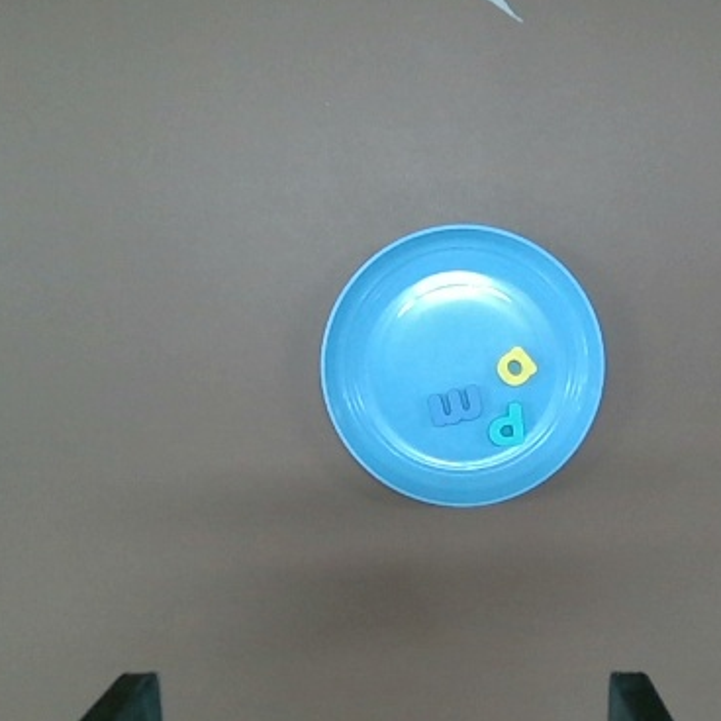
The blue plate has a depth from the camera of 21 inches.
The width across the blue plate works out to 8 inches.
